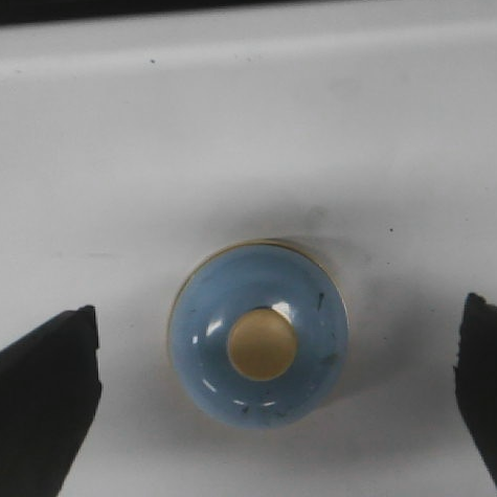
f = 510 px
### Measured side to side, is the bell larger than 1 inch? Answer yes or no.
Yes.

